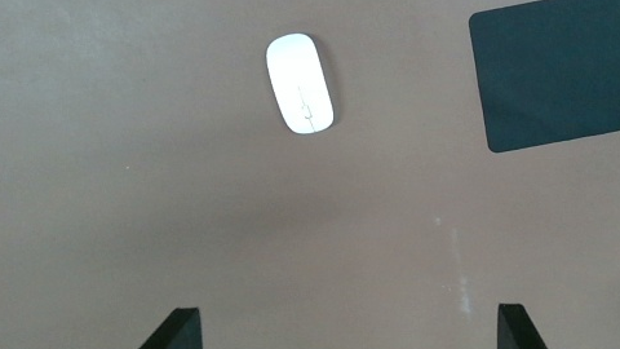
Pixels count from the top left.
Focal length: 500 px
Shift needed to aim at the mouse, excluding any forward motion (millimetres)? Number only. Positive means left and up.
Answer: [89, 90]
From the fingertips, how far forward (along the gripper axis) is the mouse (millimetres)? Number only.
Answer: 402
